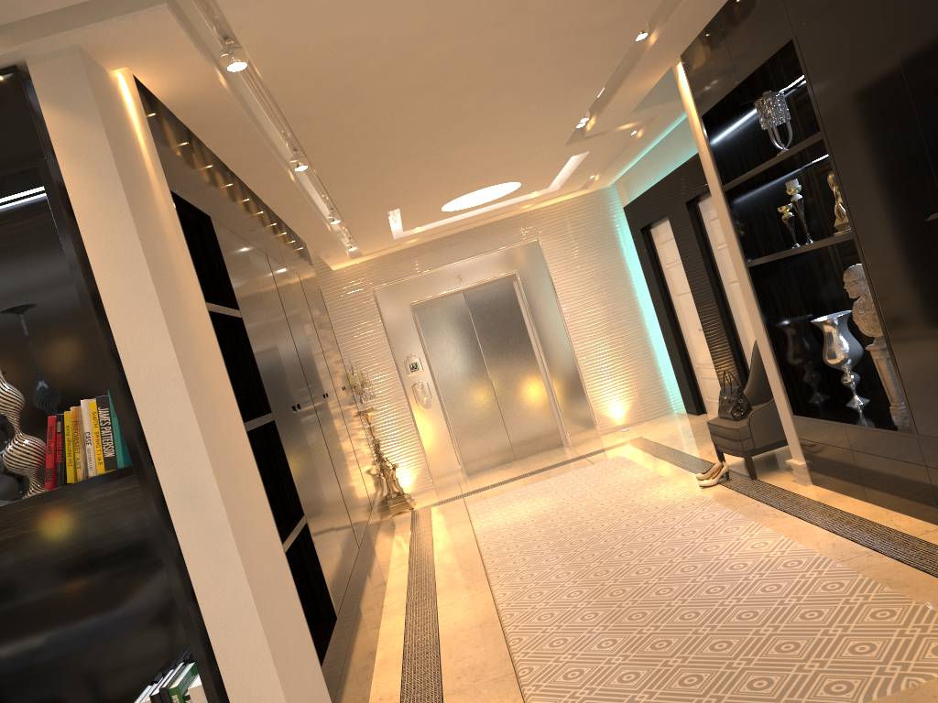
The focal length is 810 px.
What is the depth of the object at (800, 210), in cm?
447.9
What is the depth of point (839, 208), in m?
3.998
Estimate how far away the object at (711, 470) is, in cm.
578.6
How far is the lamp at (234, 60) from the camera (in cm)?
300.0
